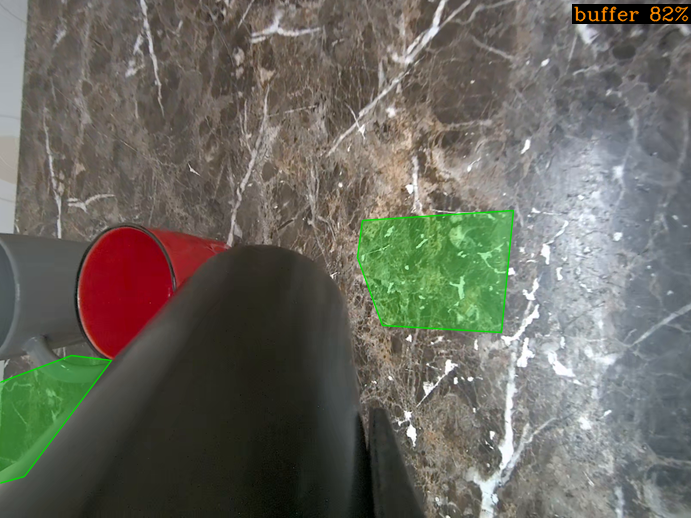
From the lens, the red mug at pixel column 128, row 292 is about 237 millimeters away.
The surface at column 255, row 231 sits 269 millimeters from the camera.
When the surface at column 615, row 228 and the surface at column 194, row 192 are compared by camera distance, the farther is the surface at column 194, row 192.
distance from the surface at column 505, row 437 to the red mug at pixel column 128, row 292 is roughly 304 millimeters
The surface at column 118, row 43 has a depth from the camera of 326 millimeters.
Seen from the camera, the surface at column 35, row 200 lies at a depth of 358 millimeters.
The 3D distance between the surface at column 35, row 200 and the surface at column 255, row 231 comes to 303 millimeters.
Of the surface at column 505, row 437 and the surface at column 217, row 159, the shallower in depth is the surface at column 505, row 437.
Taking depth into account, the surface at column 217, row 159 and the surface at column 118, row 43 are 186 millimeters apart.
